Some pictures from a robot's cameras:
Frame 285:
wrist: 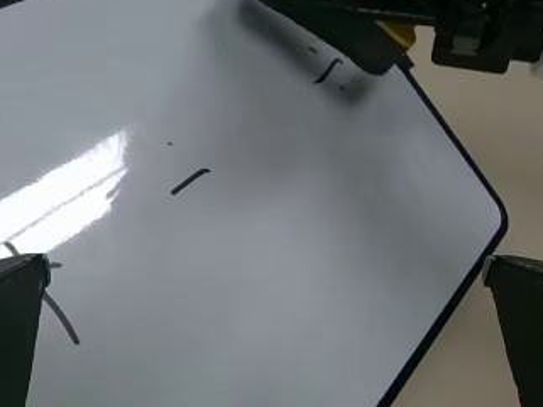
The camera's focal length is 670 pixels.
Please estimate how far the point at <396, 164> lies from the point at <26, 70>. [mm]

166

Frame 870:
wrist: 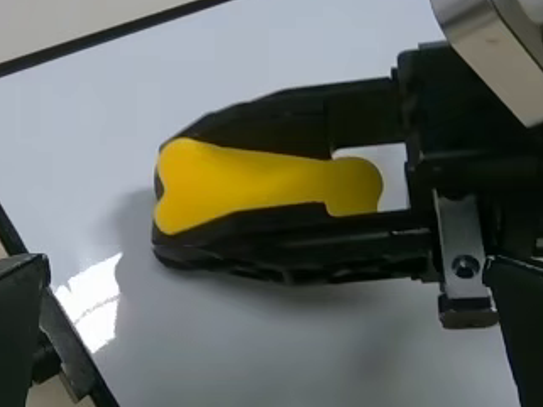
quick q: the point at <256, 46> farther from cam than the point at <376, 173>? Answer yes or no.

yes

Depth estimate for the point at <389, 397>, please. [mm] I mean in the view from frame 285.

249

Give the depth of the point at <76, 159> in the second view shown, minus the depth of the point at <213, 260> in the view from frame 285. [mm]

-31

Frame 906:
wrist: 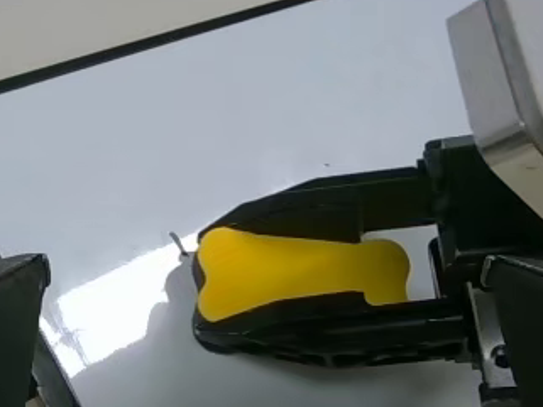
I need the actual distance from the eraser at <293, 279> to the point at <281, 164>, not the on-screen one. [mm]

53

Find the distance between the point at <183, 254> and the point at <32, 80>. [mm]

75

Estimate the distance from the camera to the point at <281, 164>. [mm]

240

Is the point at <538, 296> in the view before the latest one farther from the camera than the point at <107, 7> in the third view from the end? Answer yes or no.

no

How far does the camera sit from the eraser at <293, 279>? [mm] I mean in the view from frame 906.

201

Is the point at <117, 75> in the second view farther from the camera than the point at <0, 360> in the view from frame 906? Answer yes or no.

yes

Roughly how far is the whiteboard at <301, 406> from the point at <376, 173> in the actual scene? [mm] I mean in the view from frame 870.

71

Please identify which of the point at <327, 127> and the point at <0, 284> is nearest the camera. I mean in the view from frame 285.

point at <0, 284>

